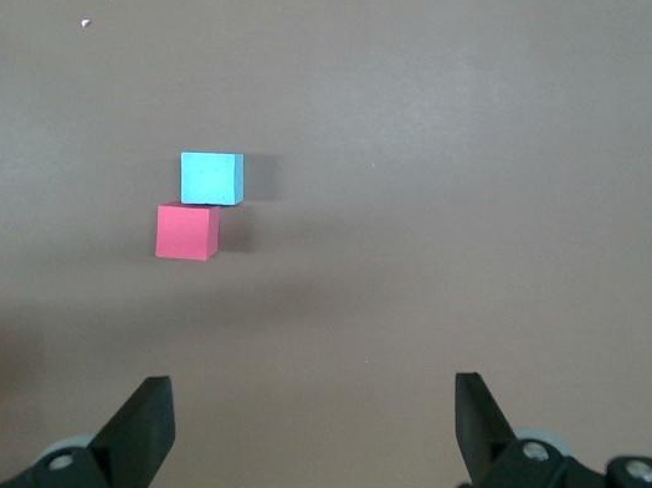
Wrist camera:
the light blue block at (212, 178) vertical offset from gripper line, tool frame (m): 0.046 up
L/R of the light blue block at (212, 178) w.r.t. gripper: left
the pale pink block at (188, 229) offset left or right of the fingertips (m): 0.168 to the left
